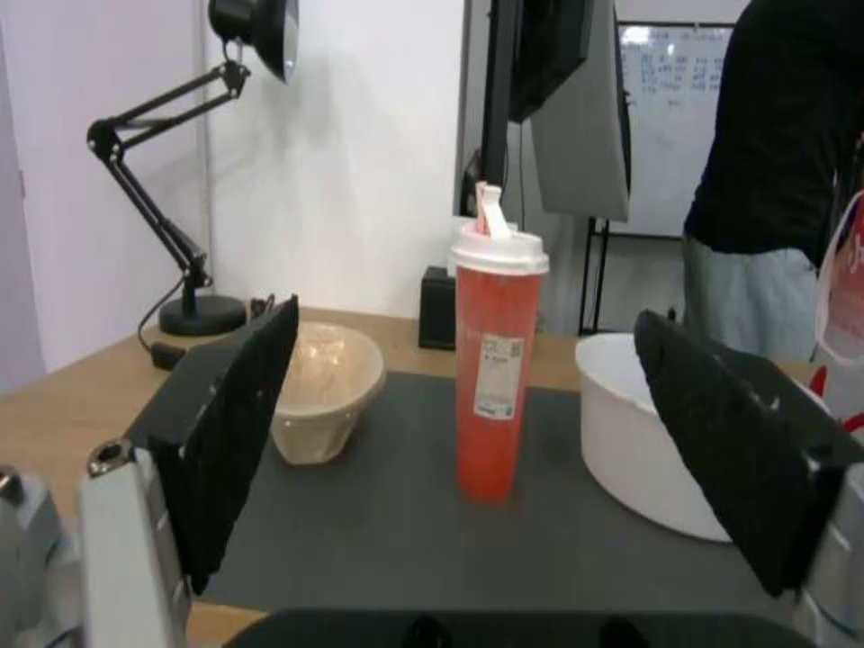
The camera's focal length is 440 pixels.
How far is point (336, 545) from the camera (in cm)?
35.7
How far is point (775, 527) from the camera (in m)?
0.08
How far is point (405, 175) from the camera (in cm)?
90.2
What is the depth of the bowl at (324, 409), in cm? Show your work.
True size ~ 16.8 cm
Edge pixels: (309, 464), (349, 328)
Apparent size = sqrt((349 - 309)**2 + (464 - 328)**2) = 142 px
Depth = focal length * true size / apparent size = 440 * 16.8 / 142 = 52.1 cm
